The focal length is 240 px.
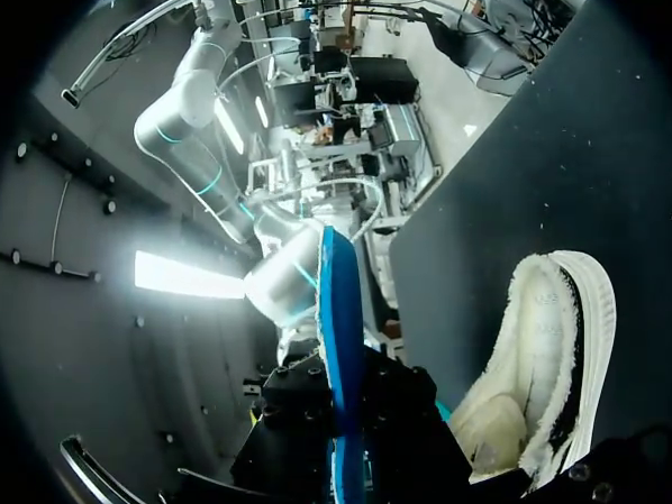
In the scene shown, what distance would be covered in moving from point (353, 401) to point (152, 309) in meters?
3.188

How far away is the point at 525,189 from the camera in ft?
0.477

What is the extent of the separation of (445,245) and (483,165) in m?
0.146

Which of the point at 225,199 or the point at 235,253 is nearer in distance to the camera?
the point at 225,199

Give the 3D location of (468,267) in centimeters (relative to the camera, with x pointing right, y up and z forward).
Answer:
(16.4, -1.8, 26.2)

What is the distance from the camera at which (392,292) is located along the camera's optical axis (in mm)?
1239

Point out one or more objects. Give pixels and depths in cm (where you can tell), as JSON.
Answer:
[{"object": "shoe", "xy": [548, 359]}, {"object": "table", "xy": [520, 156], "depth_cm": 14.1}, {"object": "insole", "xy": [338, 359], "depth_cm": 7.9}]

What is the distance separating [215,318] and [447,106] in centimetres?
474.9

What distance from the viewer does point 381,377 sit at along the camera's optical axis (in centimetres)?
8.7

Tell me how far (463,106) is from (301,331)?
1.546m

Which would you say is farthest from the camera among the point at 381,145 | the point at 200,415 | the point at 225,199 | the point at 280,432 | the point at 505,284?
the point at 200,415

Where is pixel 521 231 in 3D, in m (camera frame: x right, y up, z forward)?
(0.160, 0.020, 0.159)

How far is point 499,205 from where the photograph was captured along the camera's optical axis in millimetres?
186

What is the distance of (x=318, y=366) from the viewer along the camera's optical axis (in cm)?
9.8

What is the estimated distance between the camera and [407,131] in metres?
1.691

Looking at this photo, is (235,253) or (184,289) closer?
(184,289)

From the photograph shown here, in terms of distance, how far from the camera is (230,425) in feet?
10.872

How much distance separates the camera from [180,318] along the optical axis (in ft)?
8.728
